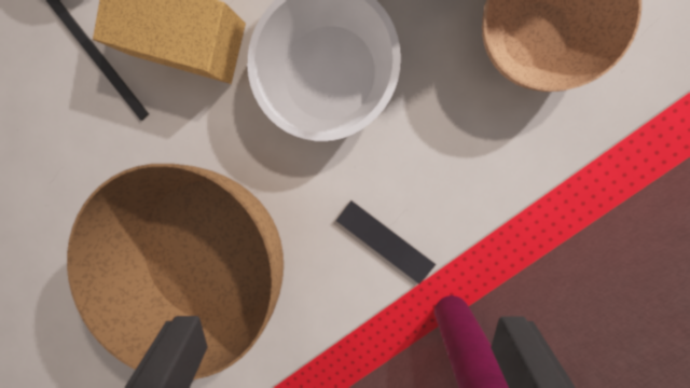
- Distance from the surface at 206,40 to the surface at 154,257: 175 mm
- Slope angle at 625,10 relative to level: 72°
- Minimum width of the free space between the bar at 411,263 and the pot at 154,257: 43 mm
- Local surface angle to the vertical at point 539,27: 90°
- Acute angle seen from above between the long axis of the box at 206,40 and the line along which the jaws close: 17°
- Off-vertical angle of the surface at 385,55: 23°
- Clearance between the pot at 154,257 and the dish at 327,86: 48 mm
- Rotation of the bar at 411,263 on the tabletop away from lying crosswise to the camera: 37°
